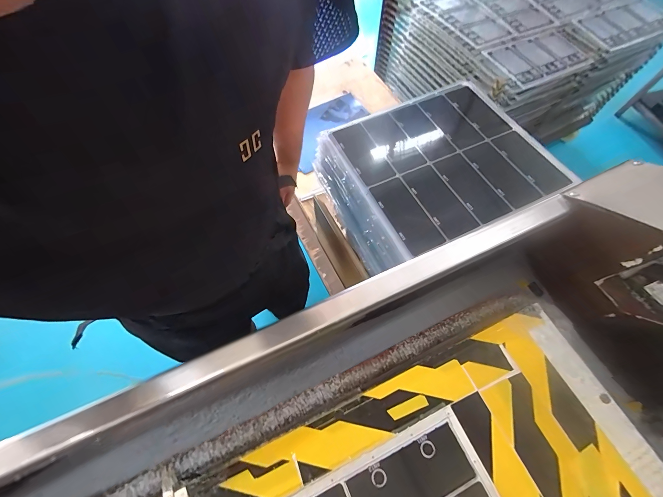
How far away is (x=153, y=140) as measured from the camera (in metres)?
0.293

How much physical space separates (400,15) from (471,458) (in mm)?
1470

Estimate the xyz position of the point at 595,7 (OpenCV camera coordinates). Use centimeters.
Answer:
(110.5, -100.8, 116.6)

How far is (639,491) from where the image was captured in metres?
0.295

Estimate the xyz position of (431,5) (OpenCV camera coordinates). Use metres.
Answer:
(0.395, -0.962, 1.102)

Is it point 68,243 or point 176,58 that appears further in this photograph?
point 176,58

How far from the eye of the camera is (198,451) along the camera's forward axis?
33.1 cm

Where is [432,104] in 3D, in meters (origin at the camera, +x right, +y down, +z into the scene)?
(0.190, -0.270, 0.522)

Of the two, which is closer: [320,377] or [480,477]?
[480,477]

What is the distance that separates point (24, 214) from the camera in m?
0.234

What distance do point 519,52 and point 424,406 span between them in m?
1.247

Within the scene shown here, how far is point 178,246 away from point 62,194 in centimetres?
10.4

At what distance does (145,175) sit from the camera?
0.293 metres

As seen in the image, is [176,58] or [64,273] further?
[176,58]

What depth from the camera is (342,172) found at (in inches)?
18.68

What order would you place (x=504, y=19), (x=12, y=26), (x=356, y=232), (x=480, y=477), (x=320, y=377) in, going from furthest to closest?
(x=504, y=19) → (x=320, y=377) → (x=356, y=232) → (x=480, y=477) → (x=12, y=26)

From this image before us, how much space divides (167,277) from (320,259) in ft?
2.640

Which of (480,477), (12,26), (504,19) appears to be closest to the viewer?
(12,26)

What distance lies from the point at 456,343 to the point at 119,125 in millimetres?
454

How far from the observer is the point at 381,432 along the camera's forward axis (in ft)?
1.046

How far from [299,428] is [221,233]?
0.244 m

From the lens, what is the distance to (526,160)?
474 millimetres

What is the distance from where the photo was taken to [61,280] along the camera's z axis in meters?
0.237
